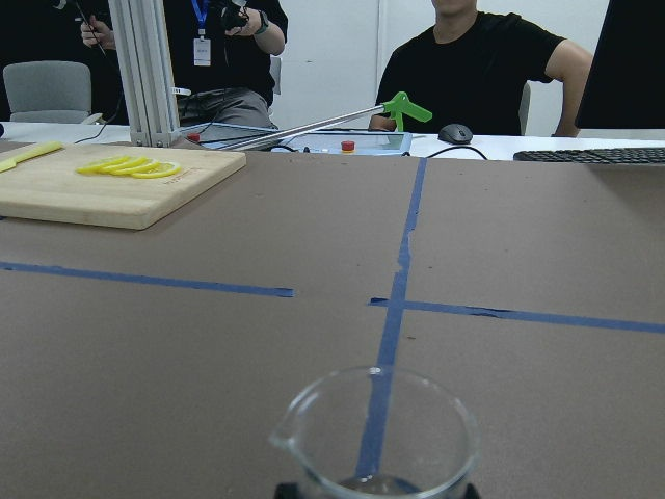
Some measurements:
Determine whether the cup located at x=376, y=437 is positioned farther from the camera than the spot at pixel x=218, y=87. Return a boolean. False
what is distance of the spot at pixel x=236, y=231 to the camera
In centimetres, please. The spot at pixel x=236, y=231 sits about 43.8 centimetres away.
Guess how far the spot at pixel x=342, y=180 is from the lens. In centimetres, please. 58.1 centimetres, roughly.
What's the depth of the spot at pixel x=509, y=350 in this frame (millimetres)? About 274 millimetres.
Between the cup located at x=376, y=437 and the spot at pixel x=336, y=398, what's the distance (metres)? Just about 0.021 metres.
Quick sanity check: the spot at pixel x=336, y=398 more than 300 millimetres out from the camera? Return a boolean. False
